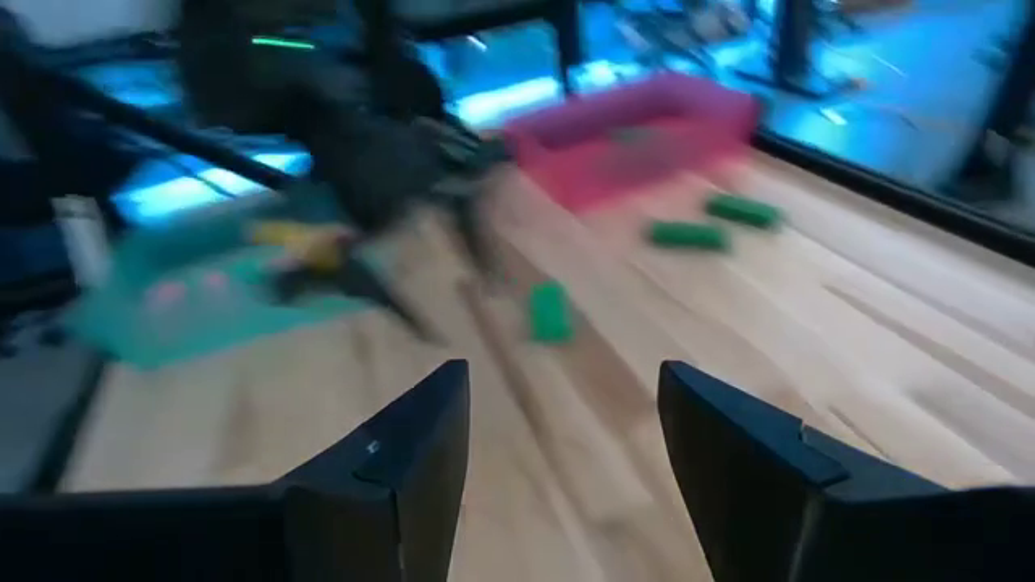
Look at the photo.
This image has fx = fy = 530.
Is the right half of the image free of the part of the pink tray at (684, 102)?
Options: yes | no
no
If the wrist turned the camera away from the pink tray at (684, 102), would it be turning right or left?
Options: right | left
left
